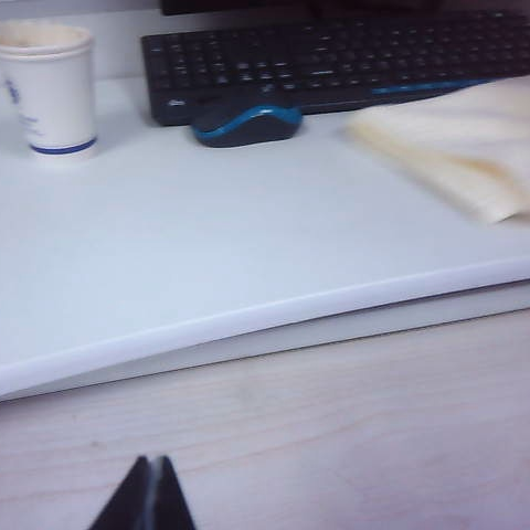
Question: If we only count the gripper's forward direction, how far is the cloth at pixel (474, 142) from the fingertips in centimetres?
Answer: Roughly 30.8 cm.

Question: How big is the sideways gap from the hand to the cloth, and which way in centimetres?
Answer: Right: 20.6 cm.

